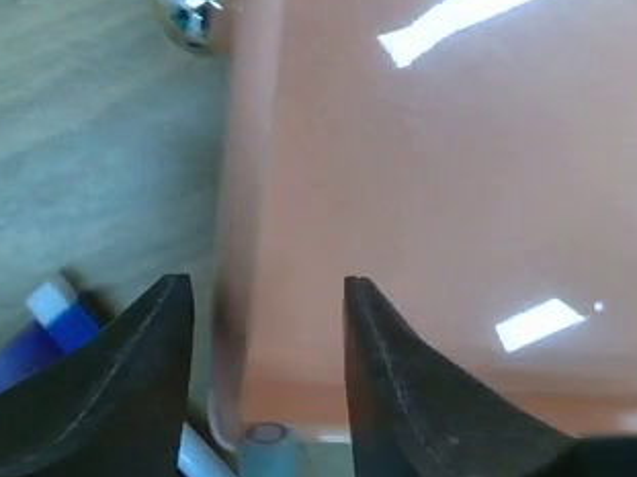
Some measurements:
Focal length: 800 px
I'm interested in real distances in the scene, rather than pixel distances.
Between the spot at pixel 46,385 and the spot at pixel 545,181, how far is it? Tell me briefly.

Somewhere around 0.153m.

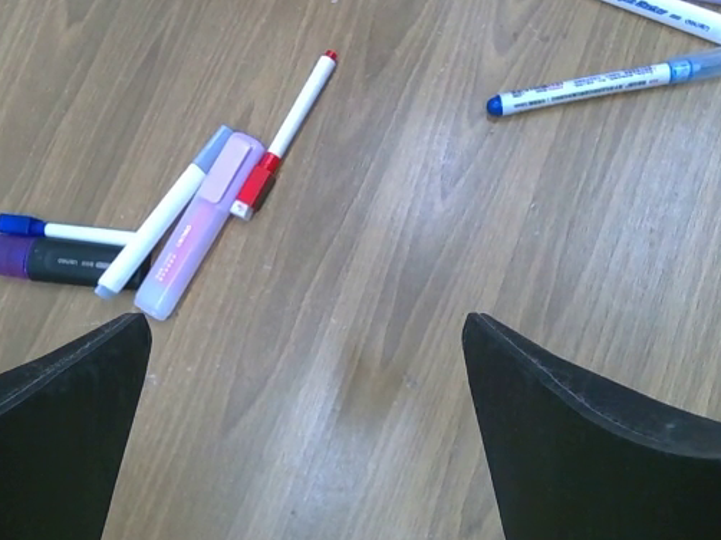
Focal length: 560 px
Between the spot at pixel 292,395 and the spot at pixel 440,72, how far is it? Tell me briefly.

Somewhere around 0.202m.

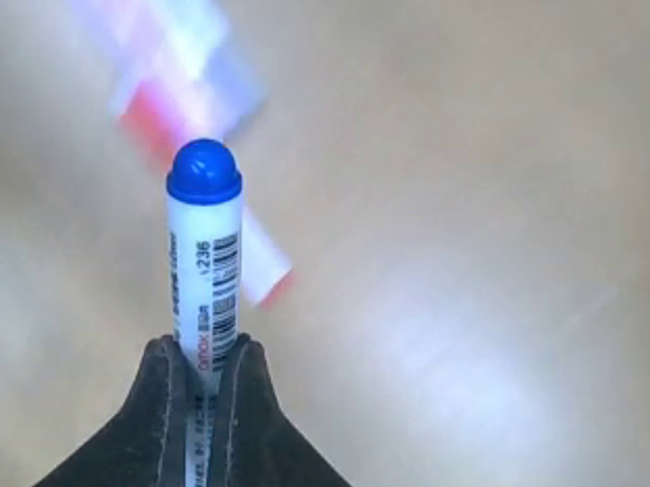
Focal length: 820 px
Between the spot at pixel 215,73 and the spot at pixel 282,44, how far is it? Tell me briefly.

Somewhere around 0.033m.

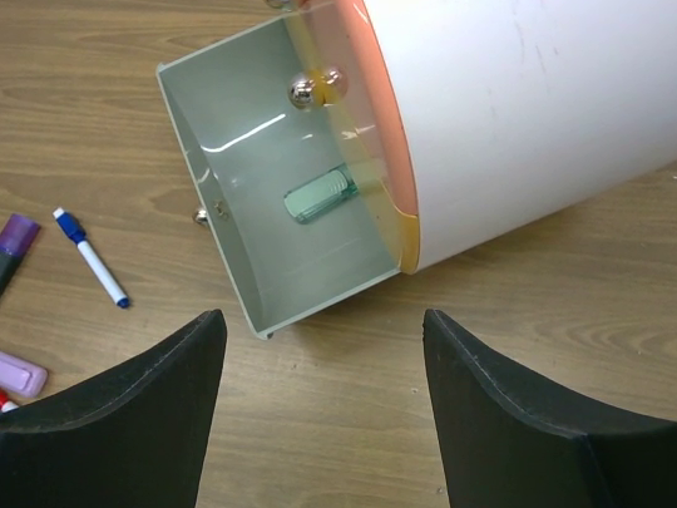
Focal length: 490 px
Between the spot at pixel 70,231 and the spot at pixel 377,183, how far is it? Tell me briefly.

Somewhere around 0.311m.

